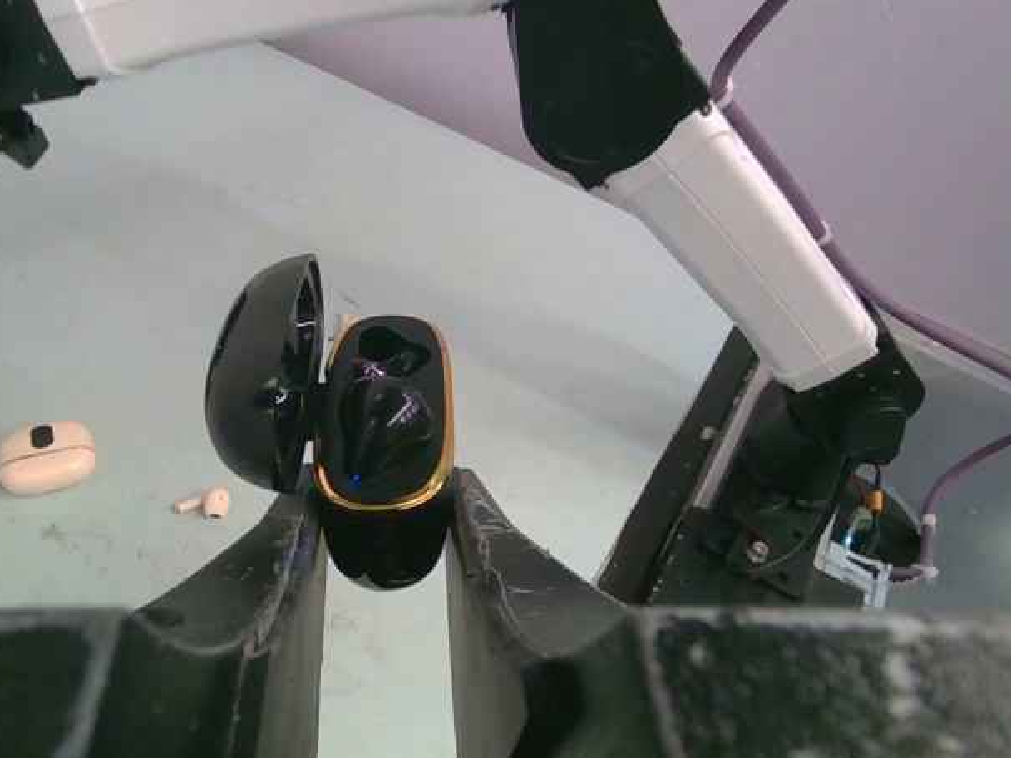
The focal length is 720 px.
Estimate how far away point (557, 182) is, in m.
0.758
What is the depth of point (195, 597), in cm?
8.2
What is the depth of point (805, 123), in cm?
65.1
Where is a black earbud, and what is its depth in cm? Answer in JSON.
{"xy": [388, 419], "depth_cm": 11.4}
